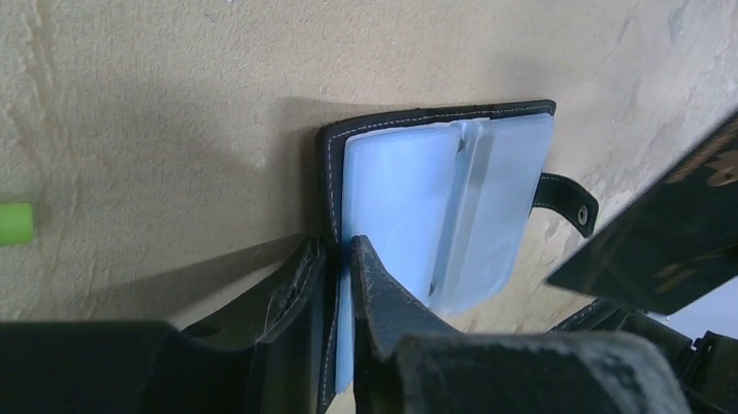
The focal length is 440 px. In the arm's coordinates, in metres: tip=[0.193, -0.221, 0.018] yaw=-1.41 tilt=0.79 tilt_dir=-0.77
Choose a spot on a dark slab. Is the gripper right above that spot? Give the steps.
Dark slab: pixel (701, 208)
Going straight down, the gripper lands at: (318, 231)
Gap right in the picture ≈ 0.073 m
Gap up in the picture ≈ 0.022 m
Picture right, in the arm's axes = (cos(yaw), sin(yaw)) = (cos(-1.41), sin(-1.41)) = (0.160, -0.987)
Picture up, in the arm's axes = (-sin(yaw), cos(yaw)) = (0.987, 0.160)
Move = gap right × picture right + gap up × picture up = 0.073 × (0.160, -0.987) + 0.022 × (0.987, 0.160) = (0.033, -0.069) m
New position = tip + move = (0.193, -0.221) + (0.033, -0.069) = (0.226, -0.290) m
Distance to move = √(0.033² + (-0.069)²) = 0.076 m
Lined up (within 0.02 m)? 0.076 ≥ 0.02, so no
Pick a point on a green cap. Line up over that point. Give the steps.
Green cap: pixel (12, 223)
Going straight down, the gripper lands at: (318, 231)
Gap right in the picture ≈ -0.080 m
Gap up in the picture ≈ 0.035 m
Picture right, in the arm's axes = (cos(yaw), sin(yaw)) = (cos(-1.41), sin(-1.41)) = (0.160, -0.987)
Picture up, in the arm's axes = (-sin(yaw), cos(yaw)) = (0.987, 0.160)
Move = gap right × picture right + gap up × picture up = -0.080 × (0.160, -0.987) + 0.035 × (0.987, 0.160) = (0.022, 0.085) m
New position = tip + move = (0.193, -0.221) + (0.022, 0.085) = (0.215, -0.136) m
Distance to move = √(0.022² + 0.085²) = 0.088 m
Lined up already (within 0.02 m)? 0.088 ≥ 0.02, so no
